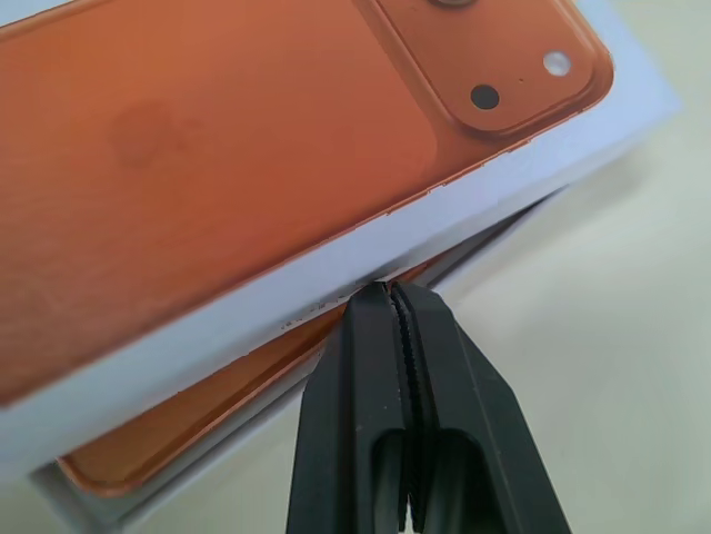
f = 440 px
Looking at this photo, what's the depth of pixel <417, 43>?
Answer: 10.3 cm
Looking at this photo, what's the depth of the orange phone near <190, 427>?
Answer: 9.6 cm
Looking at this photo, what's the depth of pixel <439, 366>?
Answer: 6.6 cm
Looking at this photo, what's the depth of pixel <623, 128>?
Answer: 9.9 cm
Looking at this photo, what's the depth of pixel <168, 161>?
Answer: 9.0 cm
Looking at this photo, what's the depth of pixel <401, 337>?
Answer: 7.5 cm
